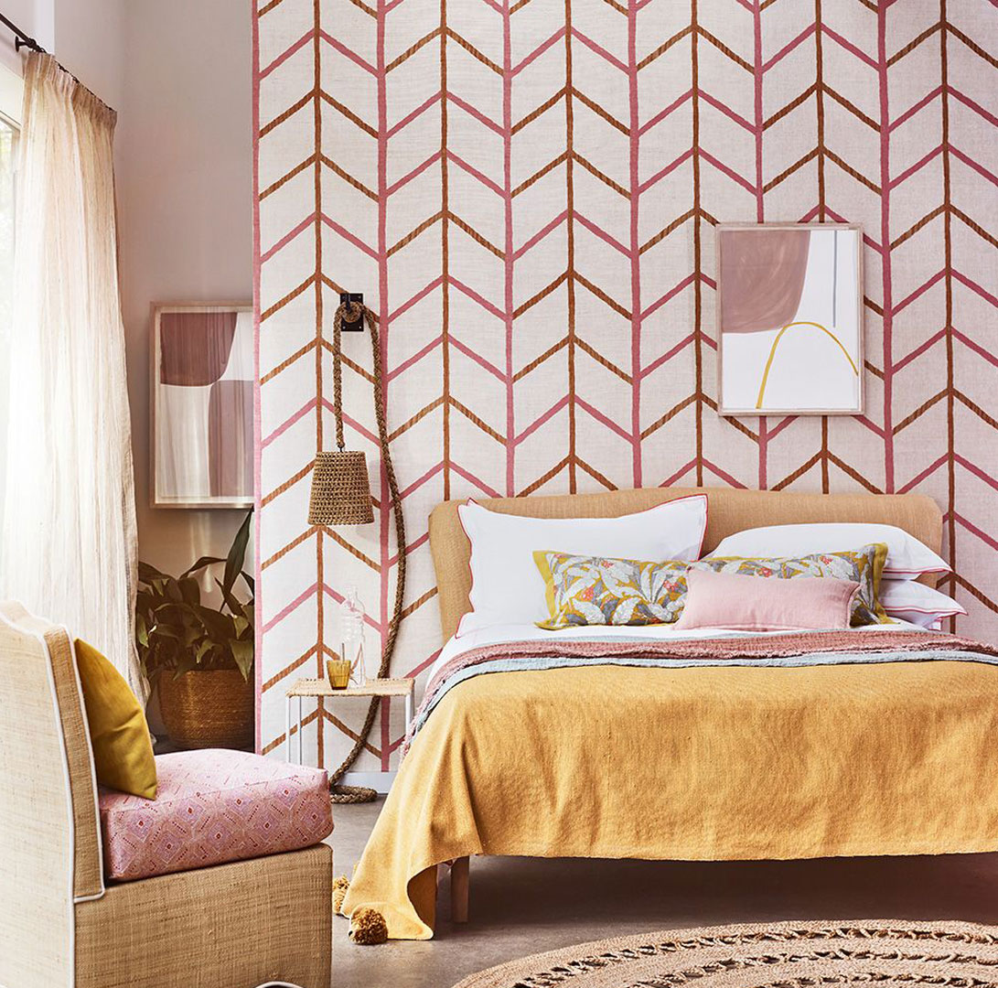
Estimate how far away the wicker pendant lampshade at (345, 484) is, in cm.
404.3
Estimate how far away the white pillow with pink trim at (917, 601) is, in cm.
389.6
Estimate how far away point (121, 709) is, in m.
2.156
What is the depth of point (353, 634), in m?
4.027
